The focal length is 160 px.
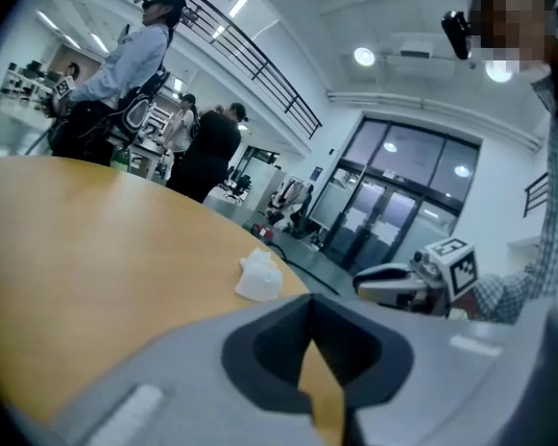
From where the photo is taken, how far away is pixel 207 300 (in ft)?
0.832

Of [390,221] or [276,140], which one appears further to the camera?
[276,140]

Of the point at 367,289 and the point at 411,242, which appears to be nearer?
the point at 367,289

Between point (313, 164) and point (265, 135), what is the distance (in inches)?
61.40

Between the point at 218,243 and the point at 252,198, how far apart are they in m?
3.994

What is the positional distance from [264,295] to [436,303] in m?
0.310

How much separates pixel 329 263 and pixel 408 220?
1.926 metres

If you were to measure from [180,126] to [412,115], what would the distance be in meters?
4.475

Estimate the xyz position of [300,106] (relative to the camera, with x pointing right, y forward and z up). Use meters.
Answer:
(0.475, 3.457, 3.007)

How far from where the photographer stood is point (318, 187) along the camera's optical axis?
3.697 m

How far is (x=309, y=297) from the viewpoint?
97 millimetres

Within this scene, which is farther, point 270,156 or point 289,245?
point 270,156

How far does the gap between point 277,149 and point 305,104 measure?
1.549 meters

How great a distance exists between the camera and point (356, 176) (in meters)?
3.378

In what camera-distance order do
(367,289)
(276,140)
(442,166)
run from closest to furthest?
(367,289) → (442,166) → (276,140)

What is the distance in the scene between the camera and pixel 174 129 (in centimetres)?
159.2

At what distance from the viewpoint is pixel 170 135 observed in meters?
1.620

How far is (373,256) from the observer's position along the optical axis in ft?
9.654

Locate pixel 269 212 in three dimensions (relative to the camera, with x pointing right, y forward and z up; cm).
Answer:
(-24.5, 408.8, 28.3)

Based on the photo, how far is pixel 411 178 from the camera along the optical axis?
259.5 centimetres

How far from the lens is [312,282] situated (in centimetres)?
192.7

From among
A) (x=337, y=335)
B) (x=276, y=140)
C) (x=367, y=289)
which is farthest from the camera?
(x=276, y=140)

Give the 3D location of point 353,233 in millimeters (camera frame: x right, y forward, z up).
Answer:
(1666, 3300, -261)
